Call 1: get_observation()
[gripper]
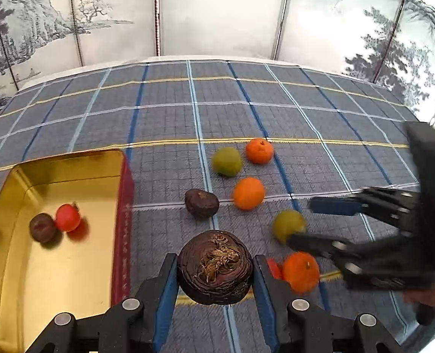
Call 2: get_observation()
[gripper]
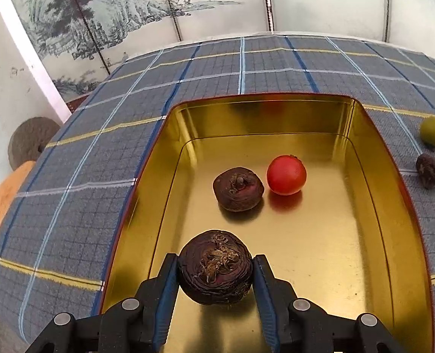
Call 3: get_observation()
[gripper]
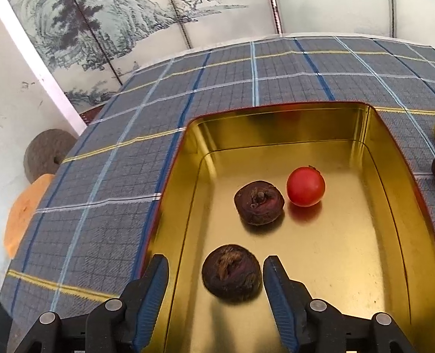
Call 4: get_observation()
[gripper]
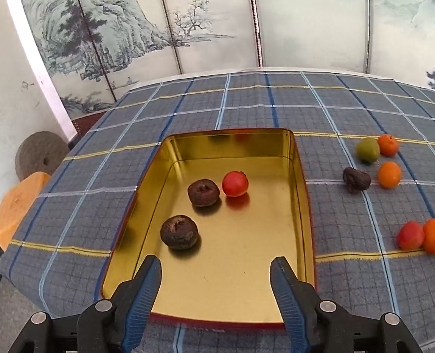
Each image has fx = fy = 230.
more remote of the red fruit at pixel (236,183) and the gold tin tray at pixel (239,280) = red fruit
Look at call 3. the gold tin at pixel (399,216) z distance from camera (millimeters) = 135
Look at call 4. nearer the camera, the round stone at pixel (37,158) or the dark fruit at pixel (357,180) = dark fruit
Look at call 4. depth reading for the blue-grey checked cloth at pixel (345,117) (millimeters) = 388
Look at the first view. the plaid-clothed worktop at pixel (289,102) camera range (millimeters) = 448
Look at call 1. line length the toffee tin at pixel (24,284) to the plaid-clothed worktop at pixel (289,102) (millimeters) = 531
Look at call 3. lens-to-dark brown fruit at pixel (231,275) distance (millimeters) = 134
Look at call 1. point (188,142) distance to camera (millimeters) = 337
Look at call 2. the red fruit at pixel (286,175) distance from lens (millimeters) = 165
